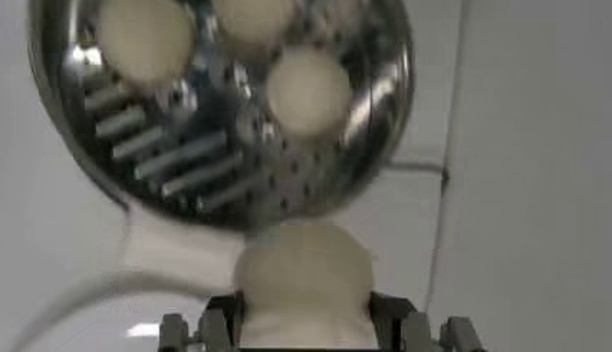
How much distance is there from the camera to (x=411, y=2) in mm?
684

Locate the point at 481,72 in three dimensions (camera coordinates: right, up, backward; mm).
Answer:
(249, 146, -693)

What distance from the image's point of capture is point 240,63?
1.370ft

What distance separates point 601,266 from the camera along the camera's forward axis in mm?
701

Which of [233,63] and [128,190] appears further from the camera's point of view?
[233,63]

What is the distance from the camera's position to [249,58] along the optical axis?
42.1 centimetres

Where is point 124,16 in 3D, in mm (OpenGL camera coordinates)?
(-140, 122, -364)

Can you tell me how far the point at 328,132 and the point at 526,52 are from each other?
46.5cm

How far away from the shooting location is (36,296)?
465mm

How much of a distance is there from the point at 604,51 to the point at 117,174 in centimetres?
77.8

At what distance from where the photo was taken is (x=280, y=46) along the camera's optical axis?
1.417 ft

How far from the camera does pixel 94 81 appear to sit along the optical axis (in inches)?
14.89

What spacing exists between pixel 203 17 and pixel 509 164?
475mm

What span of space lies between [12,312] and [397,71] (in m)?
0.433

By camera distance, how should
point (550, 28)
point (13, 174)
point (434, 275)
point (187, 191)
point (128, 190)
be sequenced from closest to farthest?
point (128, 190) → point (187, 191) → point (13, 174) → point (434, 275) → point (550, 28)

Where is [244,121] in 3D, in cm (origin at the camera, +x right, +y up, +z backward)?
(-5.3, 4.6, -40.9)

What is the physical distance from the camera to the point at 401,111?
0.385 m

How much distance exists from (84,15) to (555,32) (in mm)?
684

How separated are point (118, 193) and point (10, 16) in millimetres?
334

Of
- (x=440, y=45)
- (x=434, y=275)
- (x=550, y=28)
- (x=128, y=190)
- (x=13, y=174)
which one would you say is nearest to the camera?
(x=128, y=190)

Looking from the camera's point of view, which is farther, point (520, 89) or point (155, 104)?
point (520, 89)

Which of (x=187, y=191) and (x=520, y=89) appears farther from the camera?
(x=520, y=89)

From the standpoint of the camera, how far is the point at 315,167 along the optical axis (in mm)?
421
